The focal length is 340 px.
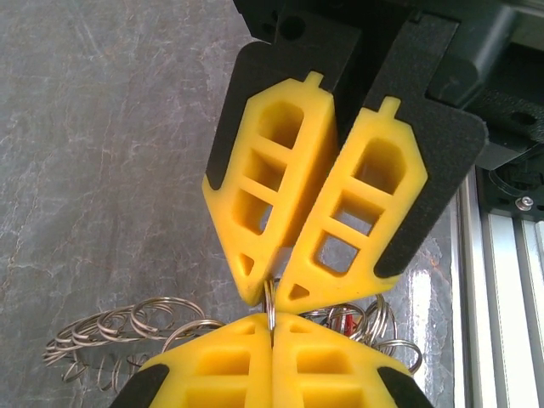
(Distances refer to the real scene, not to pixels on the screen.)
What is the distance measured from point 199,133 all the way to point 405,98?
32.4 centimetres

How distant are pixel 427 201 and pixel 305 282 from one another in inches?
1.42

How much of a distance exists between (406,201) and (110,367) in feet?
0.872

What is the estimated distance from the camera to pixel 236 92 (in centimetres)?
8.6

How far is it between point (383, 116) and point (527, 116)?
0.164ft

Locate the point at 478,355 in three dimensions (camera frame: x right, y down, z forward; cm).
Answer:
(16.4, 11.7, 25.7)

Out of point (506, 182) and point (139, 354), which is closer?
point (139, 354)

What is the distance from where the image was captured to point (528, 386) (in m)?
0.246

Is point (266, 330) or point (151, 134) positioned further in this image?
point (151, 134)

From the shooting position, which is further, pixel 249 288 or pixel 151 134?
pixel 151 134

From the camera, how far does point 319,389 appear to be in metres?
0.059

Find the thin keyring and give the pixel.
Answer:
(270, 309)

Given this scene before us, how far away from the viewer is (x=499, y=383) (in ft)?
0.810

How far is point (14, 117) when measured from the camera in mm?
387

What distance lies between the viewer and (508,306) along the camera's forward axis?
274mm

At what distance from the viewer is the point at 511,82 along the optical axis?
86mm

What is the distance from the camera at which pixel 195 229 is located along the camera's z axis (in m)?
0.312

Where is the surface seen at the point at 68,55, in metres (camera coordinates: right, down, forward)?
(-0.267, -0.200, 0.444)
